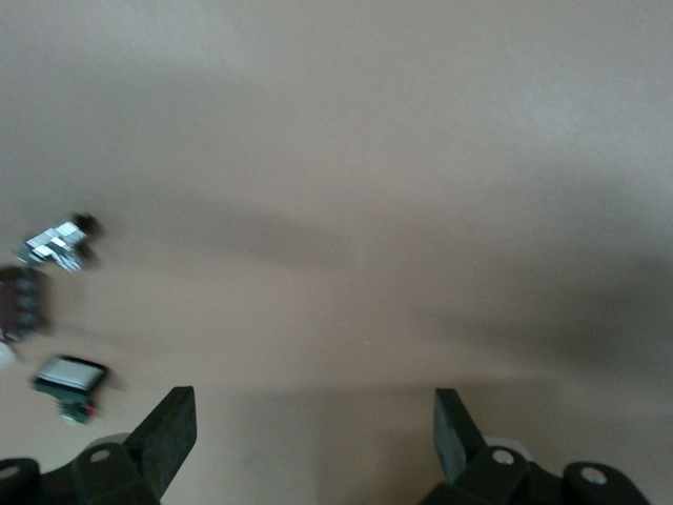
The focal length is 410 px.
(1) From this vantage point, how far off is the point at (476, 100)?
Solution: 27.3 cm
(2) Find the depth of the point at (208, 361).
Solution: 36.3 cm
(3) camera to the point at (292, 401) longer than camera to the point at (606, 158)?
Solution: Yes
(4) Estimate the camera's range to the point at (378, 344).
Solution: 34.2 cm
(5) Give the depth of the point at (80, 248) relative to the camera.
Solution: 33.7 cm
(6) Distance of the point at (45, 368) from the lens?
Solution: 35.9 cm
